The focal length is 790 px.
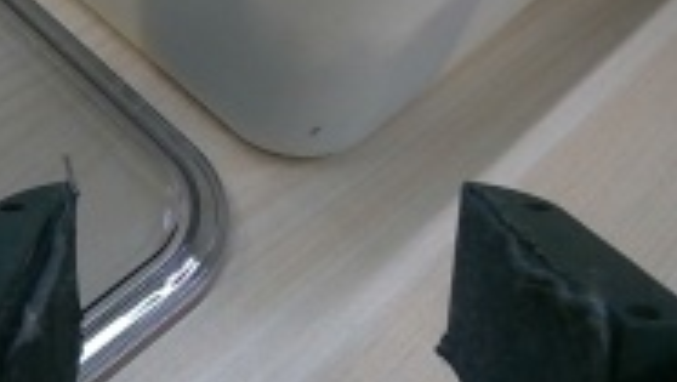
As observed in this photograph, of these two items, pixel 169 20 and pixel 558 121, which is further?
pixel 558 121

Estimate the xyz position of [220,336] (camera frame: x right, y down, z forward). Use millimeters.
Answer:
(-28, 34, 185)

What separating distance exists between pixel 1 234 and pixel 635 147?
0.671 feet

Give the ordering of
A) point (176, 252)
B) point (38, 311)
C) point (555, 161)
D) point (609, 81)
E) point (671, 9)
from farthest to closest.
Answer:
point (671, 9), point (609, 81), point (555, 161), point (176, 252), point (38, 311)

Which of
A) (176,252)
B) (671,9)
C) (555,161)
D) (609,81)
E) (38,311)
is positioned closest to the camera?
(38,311)

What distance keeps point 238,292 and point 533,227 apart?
112 mm

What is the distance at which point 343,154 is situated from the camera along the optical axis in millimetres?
223

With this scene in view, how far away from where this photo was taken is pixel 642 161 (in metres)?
0.242

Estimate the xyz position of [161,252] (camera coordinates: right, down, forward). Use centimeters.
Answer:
(-4.4, 1.5, 19.1)

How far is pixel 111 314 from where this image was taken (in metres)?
0.180

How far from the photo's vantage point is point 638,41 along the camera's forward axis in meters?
0.272

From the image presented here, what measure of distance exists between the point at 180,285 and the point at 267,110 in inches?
1.89

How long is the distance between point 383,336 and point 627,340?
0.406 feet

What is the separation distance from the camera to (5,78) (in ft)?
0.691

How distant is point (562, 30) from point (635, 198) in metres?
0.064

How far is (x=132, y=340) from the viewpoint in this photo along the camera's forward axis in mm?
179

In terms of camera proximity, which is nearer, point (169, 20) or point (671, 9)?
point (169, 20)

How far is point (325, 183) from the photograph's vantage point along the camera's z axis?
216mm

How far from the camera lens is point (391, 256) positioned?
207 mm

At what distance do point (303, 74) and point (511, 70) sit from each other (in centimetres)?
9.5

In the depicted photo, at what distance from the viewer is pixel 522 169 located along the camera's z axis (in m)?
0.232

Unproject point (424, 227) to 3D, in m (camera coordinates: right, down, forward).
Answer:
(0.021, 0.010, 0.215)
